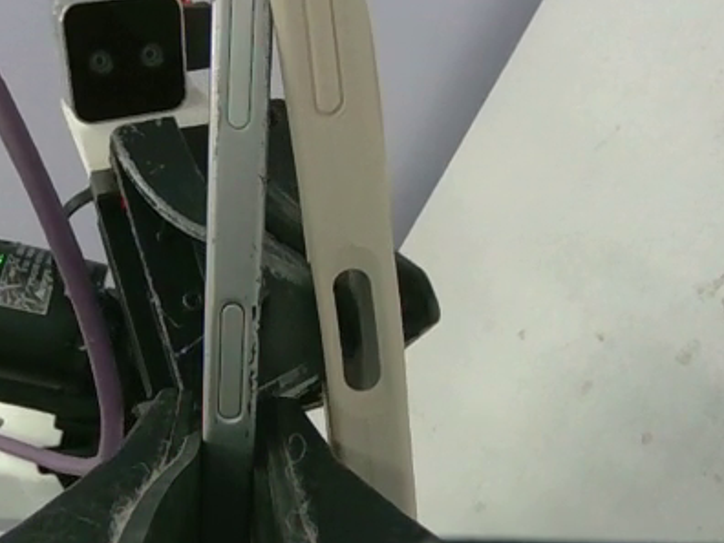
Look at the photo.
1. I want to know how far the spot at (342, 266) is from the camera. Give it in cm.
11.6cm.
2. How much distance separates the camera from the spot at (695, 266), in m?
0.465m.
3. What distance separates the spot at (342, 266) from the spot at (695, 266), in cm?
39.4cm.
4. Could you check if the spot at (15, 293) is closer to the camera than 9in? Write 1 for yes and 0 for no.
0
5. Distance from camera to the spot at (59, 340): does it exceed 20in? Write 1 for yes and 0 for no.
0
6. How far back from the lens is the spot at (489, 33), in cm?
77.4cm.
